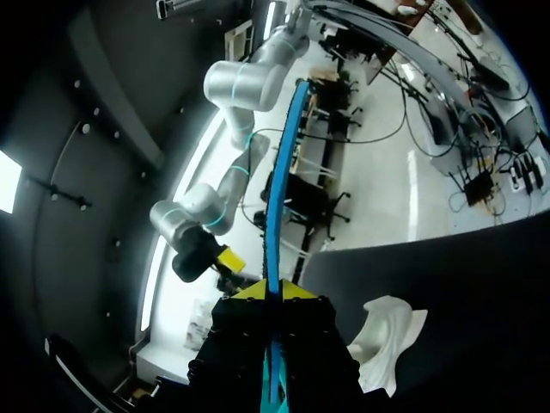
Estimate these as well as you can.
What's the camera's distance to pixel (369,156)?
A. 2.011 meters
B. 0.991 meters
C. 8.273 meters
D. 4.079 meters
A. 2.011 meters
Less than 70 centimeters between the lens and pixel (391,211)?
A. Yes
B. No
B. No
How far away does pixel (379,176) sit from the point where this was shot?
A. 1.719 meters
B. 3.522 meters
A. 1.719 meters
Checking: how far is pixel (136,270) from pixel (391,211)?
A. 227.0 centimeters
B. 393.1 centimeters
B. 393.1 centimeters
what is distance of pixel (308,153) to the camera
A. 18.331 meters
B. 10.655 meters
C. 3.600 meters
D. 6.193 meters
C. 3.600 meters
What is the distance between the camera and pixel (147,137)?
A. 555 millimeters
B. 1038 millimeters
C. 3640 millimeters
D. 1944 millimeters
D. 1944 millimeters
